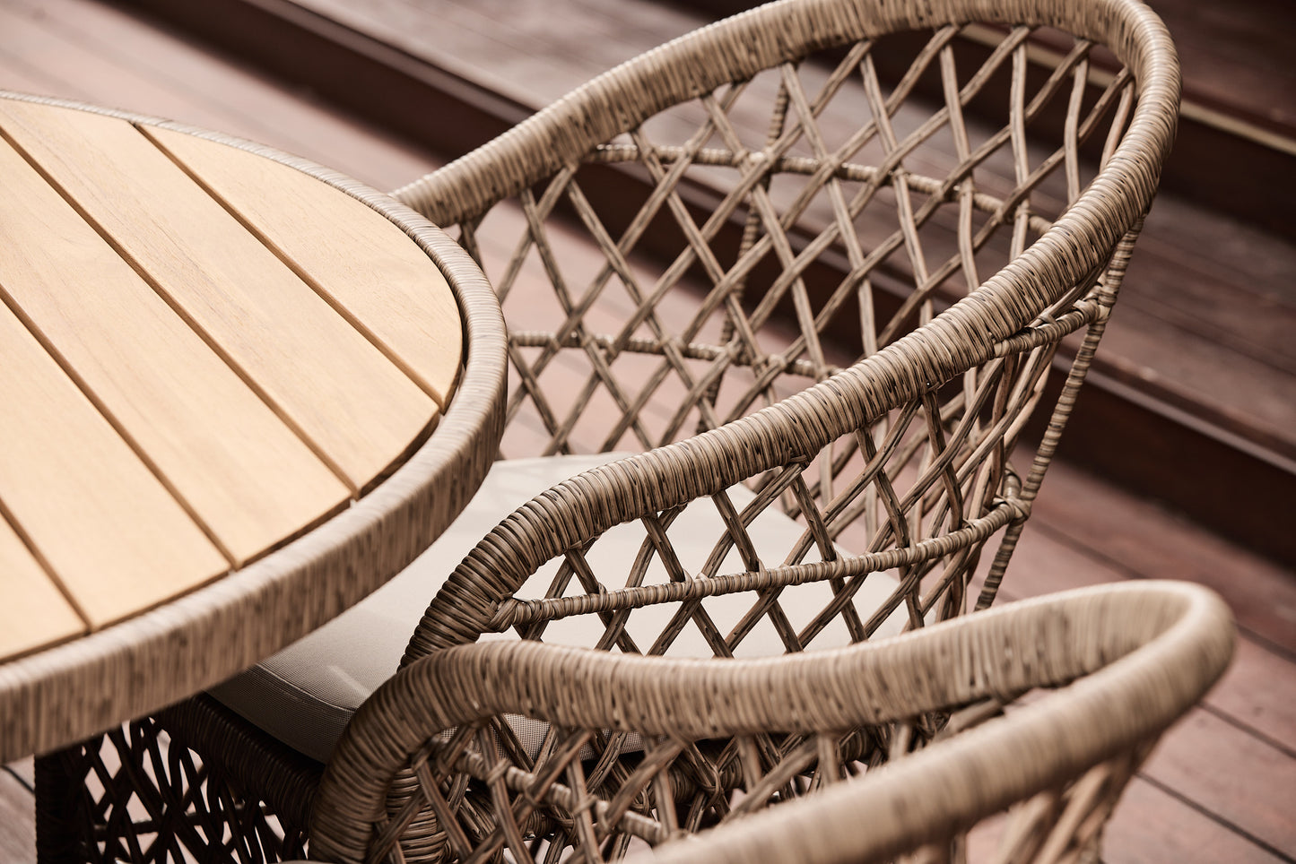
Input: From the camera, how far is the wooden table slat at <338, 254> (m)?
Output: 1.282 meters
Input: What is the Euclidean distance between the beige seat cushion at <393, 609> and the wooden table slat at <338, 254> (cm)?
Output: 23.7 centimeters
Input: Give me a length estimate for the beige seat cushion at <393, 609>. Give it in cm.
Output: 45.3 centimeters
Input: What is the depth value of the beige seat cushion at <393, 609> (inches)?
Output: 50.6 inches
